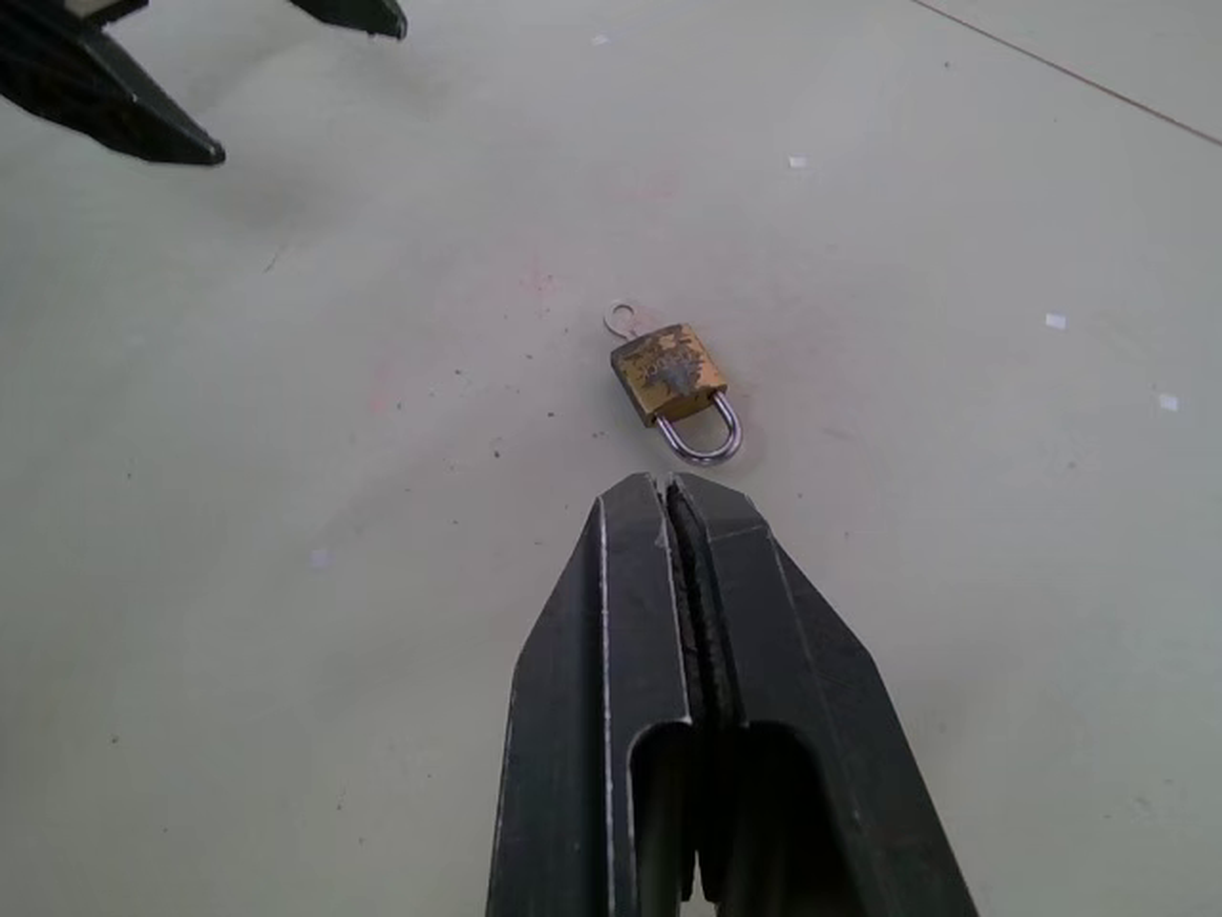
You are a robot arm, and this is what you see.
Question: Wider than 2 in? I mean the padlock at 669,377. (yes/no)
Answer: No.

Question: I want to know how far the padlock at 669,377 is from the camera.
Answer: 7.8 in.

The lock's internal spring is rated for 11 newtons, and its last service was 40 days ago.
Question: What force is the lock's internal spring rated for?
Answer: The lock's internal spring is rated for 11 newtons.

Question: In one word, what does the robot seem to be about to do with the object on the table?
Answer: Grasping

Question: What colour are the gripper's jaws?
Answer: Black or dark grey

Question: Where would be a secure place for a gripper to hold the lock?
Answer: Across its solid body

